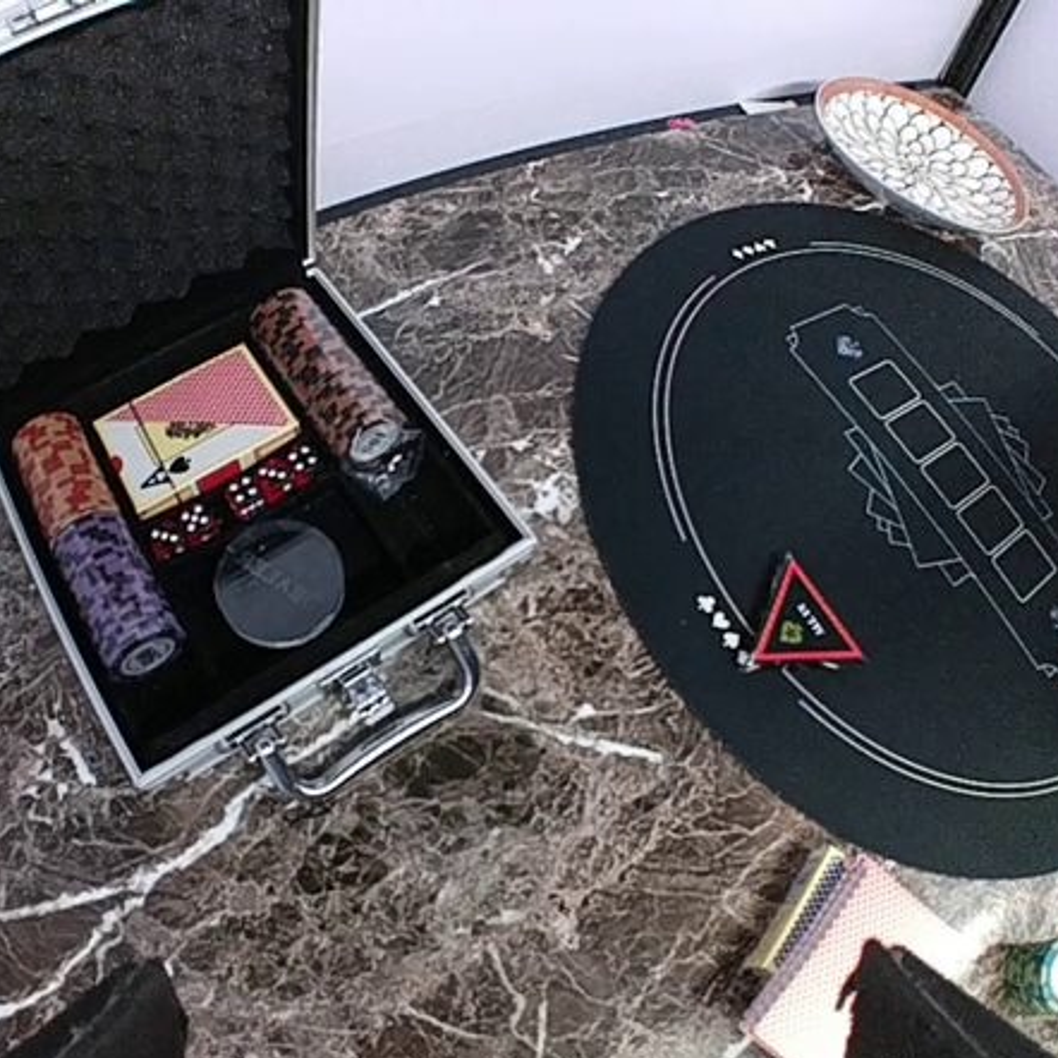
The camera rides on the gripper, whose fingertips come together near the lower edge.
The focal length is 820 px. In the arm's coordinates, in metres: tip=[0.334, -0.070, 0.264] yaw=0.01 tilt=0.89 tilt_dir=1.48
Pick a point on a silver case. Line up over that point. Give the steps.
Silver case: pixel (350, 680)
Where the gripper would land: (442, 974)
Gap right in the image ≈ -0.041 m
Gap up in the image ≈ 0.121 m
Image right, in the arm's axes = (cos(yaw), sin(yaw)) = (cos(0.01), sin(0.01)) = (1.000, 0.010)
Image up, in the arm's axes = (-sin(yaw), cos(yaw)) = (-0.010, 1.000)
Move = gap right × image right + gap up × image up = -0.041 × (1.000, 0.010) + 0.121 × (-0.010, 1.000) = (-0.042, 0.121) m
Goal = tip + move = (0.334, -0.070) + (-0.042, 0.121) = (0.292, 0.051) m
Distance to move = √((-0.042)² + 0.121²) = 0.128 m
Lined up before the move (within 0.02 m)? 0.128 ≥ 0.02, so no
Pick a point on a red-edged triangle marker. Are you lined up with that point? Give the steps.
Red-edged triangle marker: pixel (800, 633)
Where the gripper would land: (442, 974)
Gap right in the image ≈ 0.175 m
Gap up in the image ≈ 0.155 m
Image right, in the arm's axes = (cos(yaw), sin(yaw)) = (cos(0.01), sin(0.01)) = (1.000, 0.010)
Image up, in the arm's axes = (-sin(yaw), cos(yaw)) = (-0.010, 1.000)
Move = gap right × image right + gap up × image up = 0.175 × (1.000, 0.010) + 0.155 × (-0.010, 1.000) = (0.173, 0.157) m
Goal = tip + move = (0.334, -0.070) + (0.173, 0.157) = (0.507, 0.087) m
Distance to move = √(0.173² + 0.157²) = 0.234 m
Lined up (within 0.02 m)? 0.234 ≥ 0.02, so no
